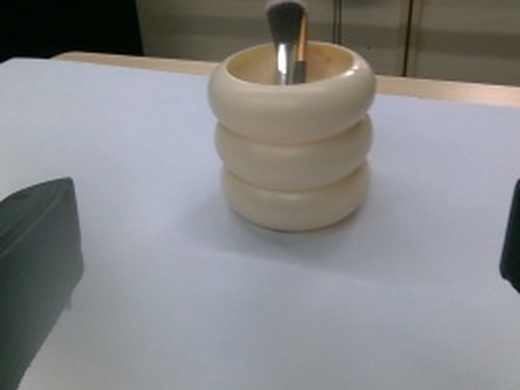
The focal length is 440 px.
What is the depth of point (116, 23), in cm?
144.7
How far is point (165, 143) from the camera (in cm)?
40.4
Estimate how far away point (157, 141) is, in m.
0.407
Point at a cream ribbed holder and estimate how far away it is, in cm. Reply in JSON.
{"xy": [291, 128], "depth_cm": 24.0}
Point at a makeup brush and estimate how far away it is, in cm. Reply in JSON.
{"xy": [285, 7], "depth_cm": 28.4}
